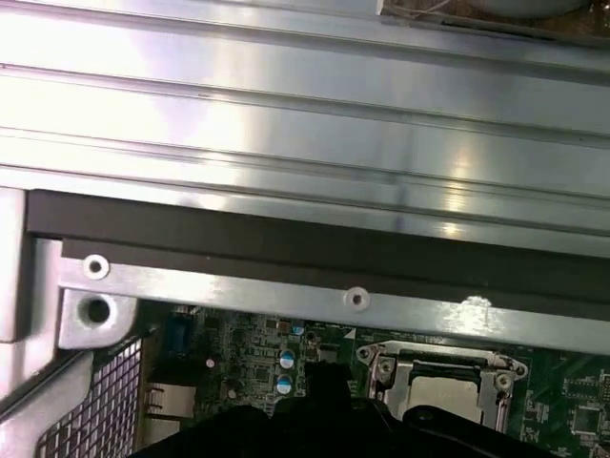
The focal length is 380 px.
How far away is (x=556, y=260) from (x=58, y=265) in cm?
9.7

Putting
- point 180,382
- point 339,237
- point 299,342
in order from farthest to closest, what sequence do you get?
point 299,342 → point 180,382 → point 339,237

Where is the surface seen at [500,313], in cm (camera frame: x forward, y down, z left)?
(7.3, 1.6, -3.8)

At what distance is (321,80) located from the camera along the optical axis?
23.4 centimetres

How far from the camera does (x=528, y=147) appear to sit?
0.243 m

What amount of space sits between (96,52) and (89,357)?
0.688 ft

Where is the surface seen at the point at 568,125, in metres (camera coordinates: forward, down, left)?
(0.241, -0.070, -0.170)

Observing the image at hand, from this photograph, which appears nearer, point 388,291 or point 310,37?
point 388,291

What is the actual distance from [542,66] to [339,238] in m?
0.247

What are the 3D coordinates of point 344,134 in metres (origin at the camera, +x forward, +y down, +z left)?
(0.240, -0.063, -0.025)

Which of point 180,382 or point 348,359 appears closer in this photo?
point 180,382

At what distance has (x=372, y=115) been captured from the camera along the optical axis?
239mm

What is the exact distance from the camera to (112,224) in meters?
0.072

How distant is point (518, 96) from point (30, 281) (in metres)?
0.271

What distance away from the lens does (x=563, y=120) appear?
9.48 inches

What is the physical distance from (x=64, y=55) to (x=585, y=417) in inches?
15.22

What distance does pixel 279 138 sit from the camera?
0.238m

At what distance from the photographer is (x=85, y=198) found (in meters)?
0.072

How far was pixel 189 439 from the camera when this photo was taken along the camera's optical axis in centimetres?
9.4

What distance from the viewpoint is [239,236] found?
0.072m

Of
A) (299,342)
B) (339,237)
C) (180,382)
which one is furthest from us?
(299,342)

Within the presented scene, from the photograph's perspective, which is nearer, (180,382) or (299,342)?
(180,382)

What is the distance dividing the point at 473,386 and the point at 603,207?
5.69 inches
